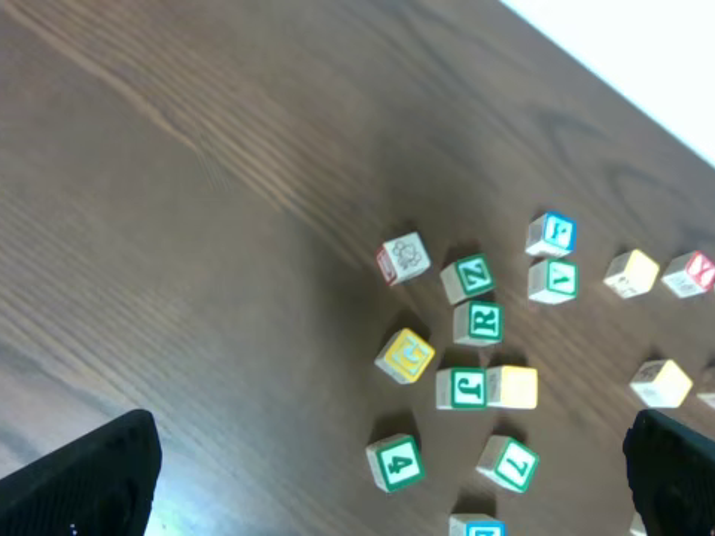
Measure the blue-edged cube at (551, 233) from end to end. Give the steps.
Actual span ≈ 3.9 cm
Opposite edges: (530, 232), (576, 235)
Span in pixels = √((576 − 530)² + (235 − 232)²) = 46 px
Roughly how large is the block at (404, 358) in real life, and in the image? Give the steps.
Actual span ≈ 3.7 cm
Opposite edges: (390, 376), (421, 338)
Span in pixels = √((421 − 390)² + (376 − 338)²) = 49 px
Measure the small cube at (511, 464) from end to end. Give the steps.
Actual span ≈ 3.8 cm
Opposite edges: (485, 451), (533, 475)
Span in pixels = √((533 − 485)² + (475 − 451)²) = 54 px
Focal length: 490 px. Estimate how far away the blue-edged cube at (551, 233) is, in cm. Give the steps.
Distance = focal length × actual span / span in pixels = 490 × 3.9 / 46 = 41.5 cm
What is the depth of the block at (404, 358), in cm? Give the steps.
Distance = focal length × actual span / span in pixels = 490 × 3.7 / 49 = 37.0 cm
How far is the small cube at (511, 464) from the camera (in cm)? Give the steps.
Distance = focal length × actual span / span in pixels = 490 × 3.8 / 54 = 34.5 cm
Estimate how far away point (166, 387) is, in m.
0.339
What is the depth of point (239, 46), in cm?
42.7
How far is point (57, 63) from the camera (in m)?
0.381
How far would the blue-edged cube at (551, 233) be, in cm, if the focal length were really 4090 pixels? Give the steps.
Distance = focal length × actual span / span in pixels = 4090 × 3.9 / 46 = 346.8 cm
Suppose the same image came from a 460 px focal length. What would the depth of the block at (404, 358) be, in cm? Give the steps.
Distance = focal length × actual span / span in pixels = 460 × 3.7 / 49 = 34.7 cm
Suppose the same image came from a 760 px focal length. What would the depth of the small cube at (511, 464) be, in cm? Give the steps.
Distance = focal length × actual span / span in pixels = 760 × 3.8 / 54 = 53.5 cm
